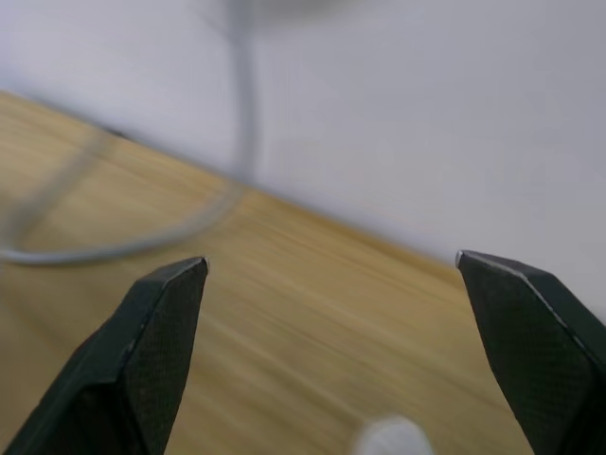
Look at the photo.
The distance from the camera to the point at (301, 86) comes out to 21.0 cm.
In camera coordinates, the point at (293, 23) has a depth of 18.8 cm.
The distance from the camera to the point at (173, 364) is 7.6 cm.
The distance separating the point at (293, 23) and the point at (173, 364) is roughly 17.6 cm.
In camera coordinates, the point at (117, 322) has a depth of 6.5 cm.
